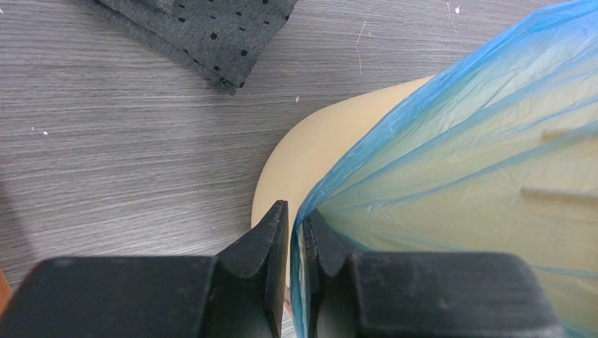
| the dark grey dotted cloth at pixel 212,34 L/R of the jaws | Left. |
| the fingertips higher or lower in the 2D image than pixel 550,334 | Higher. |
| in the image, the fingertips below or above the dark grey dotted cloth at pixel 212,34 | Below. |
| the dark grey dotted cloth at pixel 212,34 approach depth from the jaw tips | 10.8 centimetres. |
